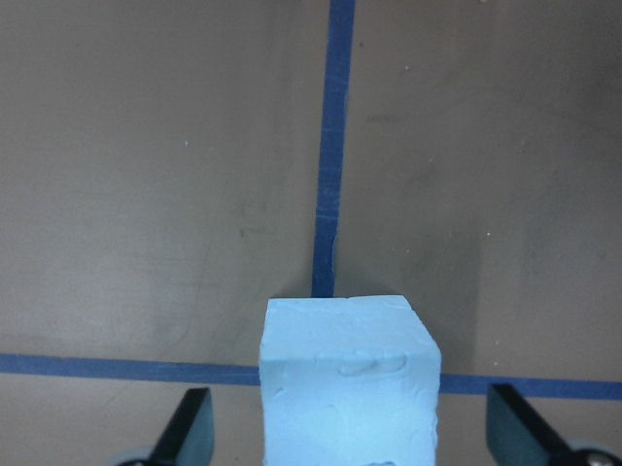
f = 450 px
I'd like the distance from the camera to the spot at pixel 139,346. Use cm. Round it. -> 21 cm.
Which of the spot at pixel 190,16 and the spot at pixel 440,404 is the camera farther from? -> The spot at pixel 440,404.
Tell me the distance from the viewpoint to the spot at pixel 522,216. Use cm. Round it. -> 20 cm.
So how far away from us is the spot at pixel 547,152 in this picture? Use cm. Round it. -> 19 cm.
